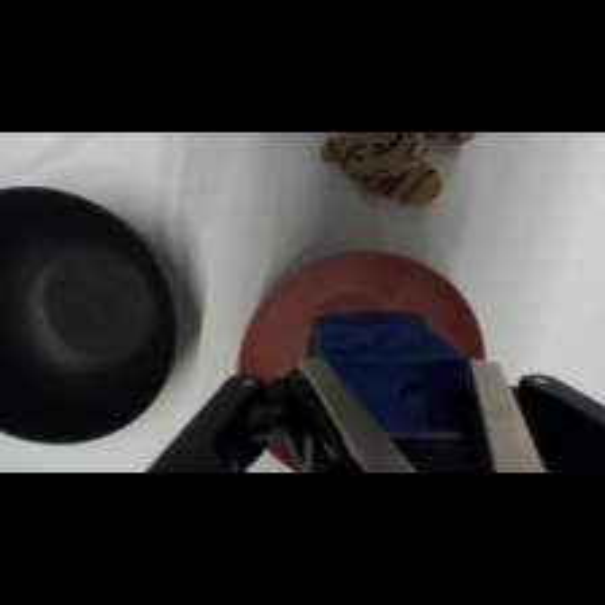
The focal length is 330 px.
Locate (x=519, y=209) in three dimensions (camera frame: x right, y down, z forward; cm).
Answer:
(17.9, -8.1, 27.1)

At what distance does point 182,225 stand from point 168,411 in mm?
162

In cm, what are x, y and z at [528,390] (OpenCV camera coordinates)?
(7.2, 2.7, 10.5)

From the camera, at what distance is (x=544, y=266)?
279 millimetres

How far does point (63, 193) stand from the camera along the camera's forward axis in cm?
20.3

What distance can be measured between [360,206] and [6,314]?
0.971ft

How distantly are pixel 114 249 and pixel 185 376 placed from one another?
0.391 ft

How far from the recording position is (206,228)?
26.5 centimetres

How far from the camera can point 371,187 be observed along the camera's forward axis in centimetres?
26.4

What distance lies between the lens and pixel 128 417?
232 millimetres

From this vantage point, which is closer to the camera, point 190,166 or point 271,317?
point 271,317

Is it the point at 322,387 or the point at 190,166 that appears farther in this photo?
the point at 190,166

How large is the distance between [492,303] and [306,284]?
0.169 m

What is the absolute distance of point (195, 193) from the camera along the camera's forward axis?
0.854 ft

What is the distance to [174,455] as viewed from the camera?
0.079 m

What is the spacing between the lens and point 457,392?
0.115 meters

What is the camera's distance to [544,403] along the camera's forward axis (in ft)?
0.334

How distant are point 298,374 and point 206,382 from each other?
19.7 centimetres

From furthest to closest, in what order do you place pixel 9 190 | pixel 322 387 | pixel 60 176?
pixel 60 176
pixel 9 190
pixel 322 387

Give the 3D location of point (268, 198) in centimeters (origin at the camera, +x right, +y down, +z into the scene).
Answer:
(-2.8, -8.7, 26.3)

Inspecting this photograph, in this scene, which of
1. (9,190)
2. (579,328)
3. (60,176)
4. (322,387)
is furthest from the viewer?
(579,328)

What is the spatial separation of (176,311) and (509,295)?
0.270 m
